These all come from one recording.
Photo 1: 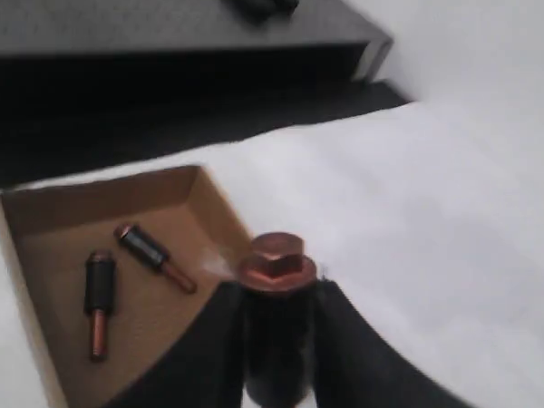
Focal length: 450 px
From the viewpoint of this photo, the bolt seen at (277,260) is 9.9 centimetres away.
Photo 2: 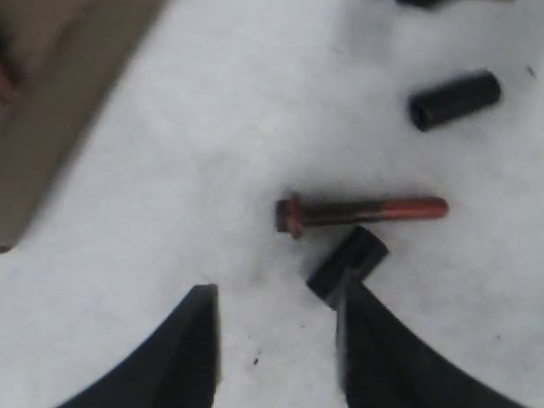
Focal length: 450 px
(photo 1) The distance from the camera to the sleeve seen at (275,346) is 10.3 centimetres.
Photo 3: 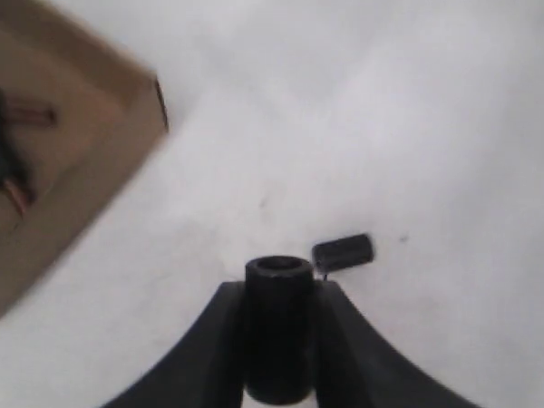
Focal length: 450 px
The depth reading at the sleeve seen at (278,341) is 10.6 centimetres.
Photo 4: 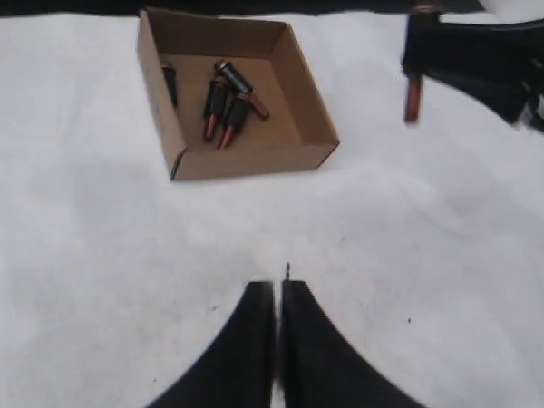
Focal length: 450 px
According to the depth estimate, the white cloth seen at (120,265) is 32.7 centimetres from the camera.
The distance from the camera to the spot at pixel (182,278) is 33.8 centimetres.
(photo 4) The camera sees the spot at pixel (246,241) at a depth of 37.0 centimetres.
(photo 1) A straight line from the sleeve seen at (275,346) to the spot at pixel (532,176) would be 52.6 centimetres long.
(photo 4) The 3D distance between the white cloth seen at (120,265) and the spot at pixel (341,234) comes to 19.2 centimetres.
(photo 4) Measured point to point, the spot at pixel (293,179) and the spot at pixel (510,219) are 25.9 centimetres apart.
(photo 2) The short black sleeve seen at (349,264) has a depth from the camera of 19.9 centimetres.
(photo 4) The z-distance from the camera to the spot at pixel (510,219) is 49.6 centimetres.
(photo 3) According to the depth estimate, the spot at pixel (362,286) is 30.5 centimetres from the camera.
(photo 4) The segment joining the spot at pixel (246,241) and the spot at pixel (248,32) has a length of 21.9 centimetres.
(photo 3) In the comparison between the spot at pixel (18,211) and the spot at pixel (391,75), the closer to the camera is the spot at pixel (18,211).
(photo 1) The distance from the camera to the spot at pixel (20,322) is 27.4 centimetres.
